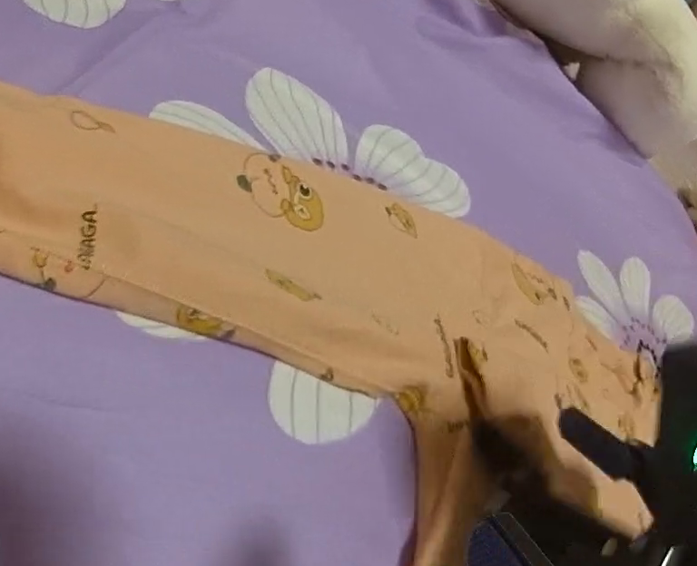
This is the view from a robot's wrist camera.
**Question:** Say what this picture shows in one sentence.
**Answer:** A peach-orange garment with cartoon prints, which looks like a pair of pants, lies on a purple sheet with white flowers, with a dark gripper at the lower right.

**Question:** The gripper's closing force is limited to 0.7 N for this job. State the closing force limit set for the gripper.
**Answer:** The closing force limit is 0.7 N.

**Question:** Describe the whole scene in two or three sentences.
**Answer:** A peach-orange garment printed with small cartoon figures is spread across a purple sheet patterned with large white flowers. Dark gripper parts reach in from the lower right, over part of the garment. Something pale and soft-looking sits in the upper right corner.

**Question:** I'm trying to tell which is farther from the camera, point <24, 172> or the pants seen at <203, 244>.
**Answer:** The pants seen at <203, 244>.

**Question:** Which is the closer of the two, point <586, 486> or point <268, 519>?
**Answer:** Point <268, 519>.

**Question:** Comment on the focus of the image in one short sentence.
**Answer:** The image is somewhat soft, and the dark parts at the lower right are blurred.

